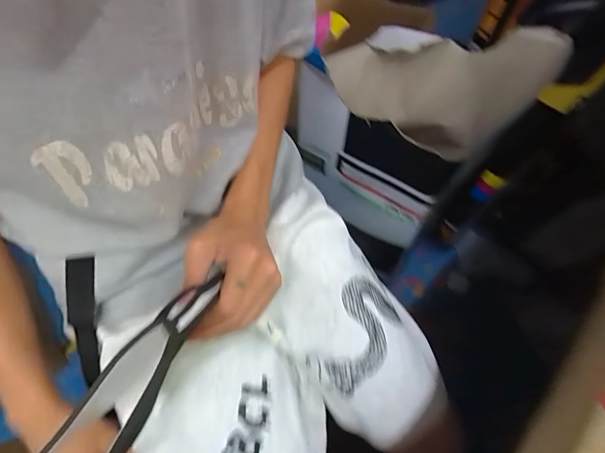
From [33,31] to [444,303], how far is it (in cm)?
90.3

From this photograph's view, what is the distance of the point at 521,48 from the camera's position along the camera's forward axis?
542 mm

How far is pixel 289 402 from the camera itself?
382mm

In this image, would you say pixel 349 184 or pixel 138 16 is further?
pixel 349 184

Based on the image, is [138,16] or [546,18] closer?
[138,16]

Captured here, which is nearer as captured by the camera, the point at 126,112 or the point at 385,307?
the point at 126,112

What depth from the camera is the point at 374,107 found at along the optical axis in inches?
26.20

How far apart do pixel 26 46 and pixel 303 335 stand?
0.337 metres

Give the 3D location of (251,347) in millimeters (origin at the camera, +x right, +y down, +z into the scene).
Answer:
(-56, 133, 377)

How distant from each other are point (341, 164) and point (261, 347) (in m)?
0.354

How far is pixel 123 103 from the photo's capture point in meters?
0.246

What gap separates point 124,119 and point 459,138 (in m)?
0.641

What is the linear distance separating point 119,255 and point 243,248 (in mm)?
146

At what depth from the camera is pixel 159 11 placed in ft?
0.730

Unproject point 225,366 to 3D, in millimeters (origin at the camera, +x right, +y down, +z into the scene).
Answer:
(-79, 142, 351)

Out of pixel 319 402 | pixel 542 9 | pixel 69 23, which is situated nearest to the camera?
pixel 69 23

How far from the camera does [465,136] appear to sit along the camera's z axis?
0.682 m

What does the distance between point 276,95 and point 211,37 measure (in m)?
0.132

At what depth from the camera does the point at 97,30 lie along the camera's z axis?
213mm

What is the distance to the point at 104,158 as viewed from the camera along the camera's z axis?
0.886 ft

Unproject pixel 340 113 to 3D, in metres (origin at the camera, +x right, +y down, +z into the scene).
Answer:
(0.059, -0.177, 0.537)

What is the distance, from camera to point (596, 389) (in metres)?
0.177

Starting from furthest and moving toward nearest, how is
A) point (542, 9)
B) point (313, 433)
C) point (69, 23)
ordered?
point (542, 9)
point (313, 433)
point (69, 23)
